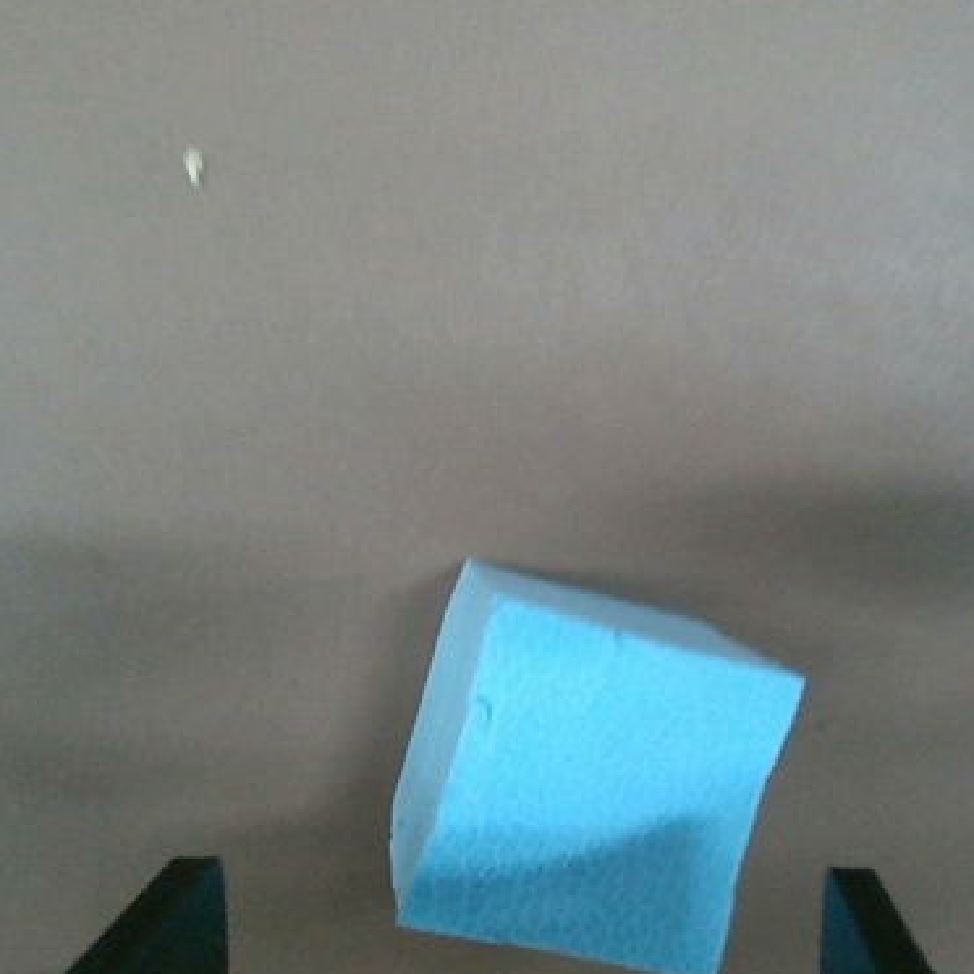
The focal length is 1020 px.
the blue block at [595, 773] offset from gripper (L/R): 1.1cm to the right
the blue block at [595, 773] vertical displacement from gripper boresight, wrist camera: 2.6cm up
